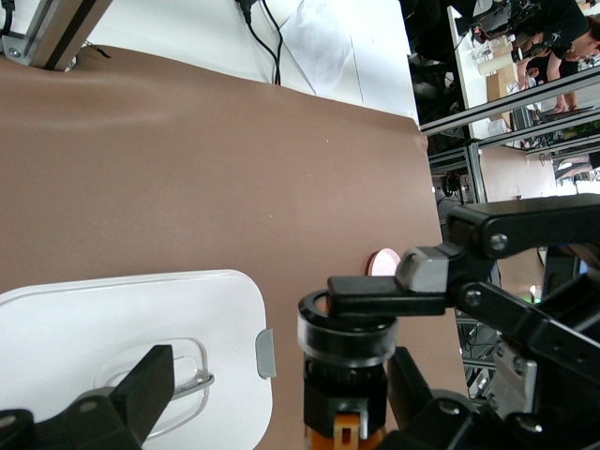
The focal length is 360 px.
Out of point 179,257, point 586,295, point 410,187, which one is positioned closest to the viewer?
point 586,295

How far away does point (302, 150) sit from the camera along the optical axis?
838mm

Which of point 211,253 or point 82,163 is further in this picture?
point 211,253

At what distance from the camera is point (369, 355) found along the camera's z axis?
16.1 centimetres

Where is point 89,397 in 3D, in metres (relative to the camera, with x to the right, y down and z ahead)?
(-0.065, 0.051, 0.110)

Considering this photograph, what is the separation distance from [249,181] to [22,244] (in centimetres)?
38.0

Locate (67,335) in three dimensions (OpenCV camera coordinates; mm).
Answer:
(-216, 97, 329)

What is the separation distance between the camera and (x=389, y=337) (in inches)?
6.66

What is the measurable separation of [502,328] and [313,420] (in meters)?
0.107

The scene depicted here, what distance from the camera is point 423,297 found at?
7.17 inches

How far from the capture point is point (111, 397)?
11.5 cm

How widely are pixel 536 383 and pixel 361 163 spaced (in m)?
0.866

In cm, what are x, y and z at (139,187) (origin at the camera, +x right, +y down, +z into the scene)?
(-24.9, -6.4, 55.1)

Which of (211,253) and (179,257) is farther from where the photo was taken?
(211,253)

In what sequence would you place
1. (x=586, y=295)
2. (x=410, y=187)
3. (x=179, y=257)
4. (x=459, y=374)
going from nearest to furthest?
(x=586, y=295)
(x=179, y=257)
(x=410, y=187)
(x=459, y=374)

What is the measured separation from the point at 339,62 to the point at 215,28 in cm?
40.6

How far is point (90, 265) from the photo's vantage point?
19.21 inches

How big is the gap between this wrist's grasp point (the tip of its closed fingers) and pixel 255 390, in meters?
0.346

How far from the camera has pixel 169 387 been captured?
14.7 centimetres

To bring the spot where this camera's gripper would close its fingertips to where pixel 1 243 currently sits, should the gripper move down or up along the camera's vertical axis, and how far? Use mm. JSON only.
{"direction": "up", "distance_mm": 46}

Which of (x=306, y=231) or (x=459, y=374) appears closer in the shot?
(x=306, y=231)

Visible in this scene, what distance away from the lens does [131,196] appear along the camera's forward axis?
0.541 m

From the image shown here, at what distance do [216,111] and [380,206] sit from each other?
1.843 feet

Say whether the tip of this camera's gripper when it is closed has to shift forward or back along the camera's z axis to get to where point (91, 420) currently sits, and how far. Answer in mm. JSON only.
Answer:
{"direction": "back", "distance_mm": 67}

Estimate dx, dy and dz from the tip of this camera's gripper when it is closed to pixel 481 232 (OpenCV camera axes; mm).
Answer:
(100, -61, 17)

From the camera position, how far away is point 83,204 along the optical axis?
0.492 m
